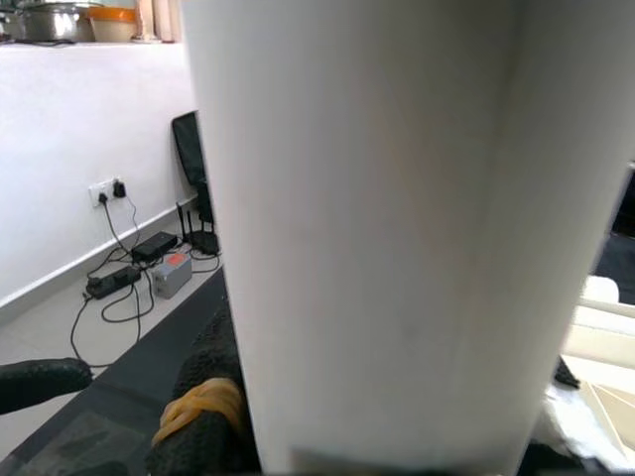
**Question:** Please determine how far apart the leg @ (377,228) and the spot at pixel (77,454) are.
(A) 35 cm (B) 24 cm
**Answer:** A

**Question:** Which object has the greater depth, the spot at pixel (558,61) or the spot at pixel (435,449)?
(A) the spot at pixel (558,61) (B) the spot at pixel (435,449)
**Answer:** B

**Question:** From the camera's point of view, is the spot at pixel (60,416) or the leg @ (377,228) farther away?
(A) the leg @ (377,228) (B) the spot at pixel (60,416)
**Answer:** B

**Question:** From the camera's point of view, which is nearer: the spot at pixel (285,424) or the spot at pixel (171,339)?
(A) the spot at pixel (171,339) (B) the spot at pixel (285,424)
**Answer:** B

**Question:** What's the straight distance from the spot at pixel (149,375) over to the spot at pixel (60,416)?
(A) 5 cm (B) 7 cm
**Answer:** B

